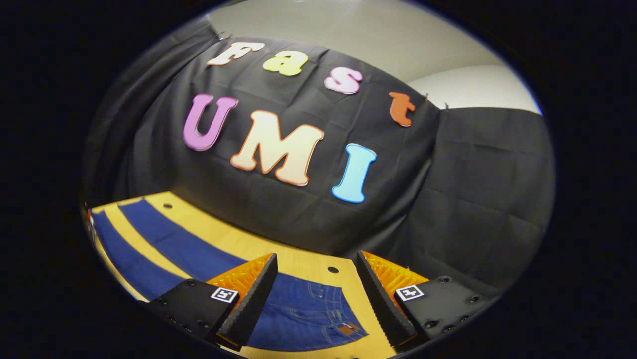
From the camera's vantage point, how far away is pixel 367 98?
0.76m

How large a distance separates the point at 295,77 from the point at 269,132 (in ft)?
1.26

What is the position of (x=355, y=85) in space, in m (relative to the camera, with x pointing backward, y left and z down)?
(-0.746, -0.210, -0.644)

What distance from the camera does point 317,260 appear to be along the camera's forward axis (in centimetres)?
69.1

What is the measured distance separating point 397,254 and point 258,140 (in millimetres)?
1085

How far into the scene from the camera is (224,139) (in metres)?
0.62

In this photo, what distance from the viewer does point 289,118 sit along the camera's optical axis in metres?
0.68

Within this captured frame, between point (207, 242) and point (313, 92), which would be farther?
point (313, 92)

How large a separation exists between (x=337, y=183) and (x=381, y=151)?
0.32 m

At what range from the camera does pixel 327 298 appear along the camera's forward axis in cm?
41.8

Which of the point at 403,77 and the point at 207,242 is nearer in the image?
the point at 207,242

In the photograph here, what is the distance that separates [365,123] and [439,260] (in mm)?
969

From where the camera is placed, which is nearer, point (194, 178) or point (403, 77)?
point (194, 178)

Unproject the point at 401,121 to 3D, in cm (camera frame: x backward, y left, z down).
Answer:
(-81.8, -50.6, -42.8)

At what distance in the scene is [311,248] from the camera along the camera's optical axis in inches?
30.29

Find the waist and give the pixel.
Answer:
[340, 318]

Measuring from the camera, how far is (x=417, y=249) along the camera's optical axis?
2.540ft

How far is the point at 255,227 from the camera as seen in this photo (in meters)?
0.72
